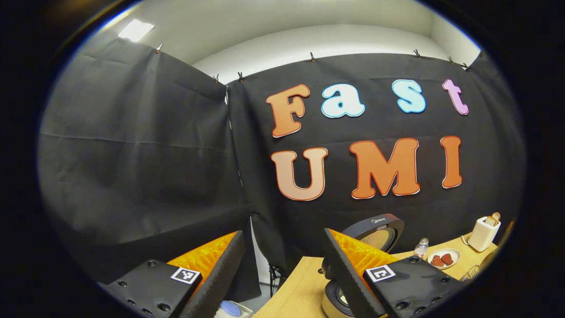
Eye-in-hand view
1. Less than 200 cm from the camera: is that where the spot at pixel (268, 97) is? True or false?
True.
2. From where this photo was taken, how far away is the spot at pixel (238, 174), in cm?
The spot at pixel (238, 174) sits about 101.3 cm away.
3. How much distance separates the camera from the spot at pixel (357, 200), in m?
0.728 m.
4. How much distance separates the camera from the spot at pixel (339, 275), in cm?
Roughly 8.1 cm from the viewpoint.
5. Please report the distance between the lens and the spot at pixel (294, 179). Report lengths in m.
About 0.890 m from the camera.
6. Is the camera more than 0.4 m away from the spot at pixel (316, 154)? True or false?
True.
